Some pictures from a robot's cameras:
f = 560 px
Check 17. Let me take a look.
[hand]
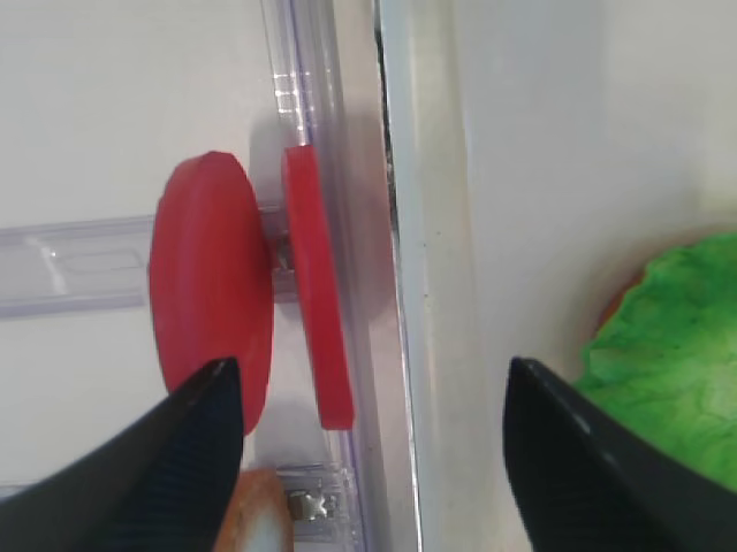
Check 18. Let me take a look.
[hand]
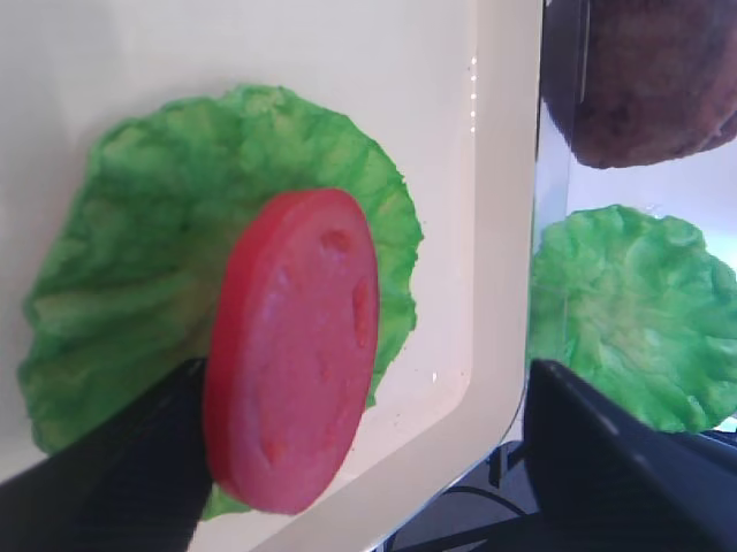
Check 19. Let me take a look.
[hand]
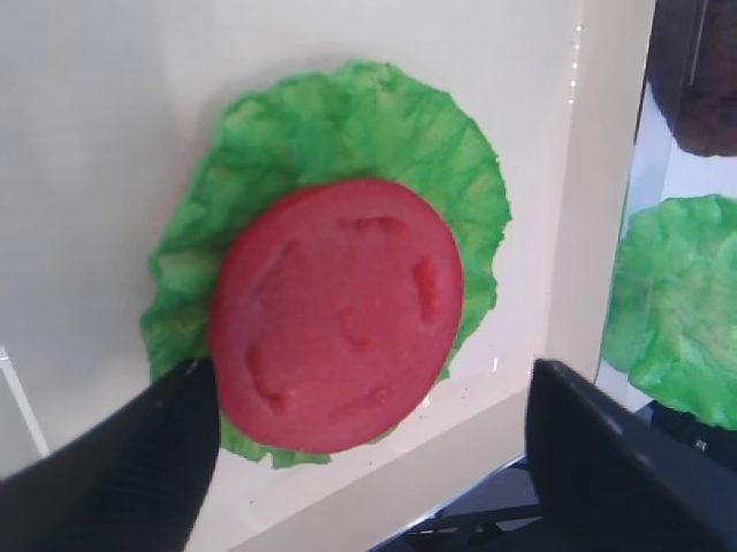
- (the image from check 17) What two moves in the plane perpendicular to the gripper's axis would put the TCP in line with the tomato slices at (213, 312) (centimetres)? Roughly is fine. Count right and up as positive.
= -4, +1
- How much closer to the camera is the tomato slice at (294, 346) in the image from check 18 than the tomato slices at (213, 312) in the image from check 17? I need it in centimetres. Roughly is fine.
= 2
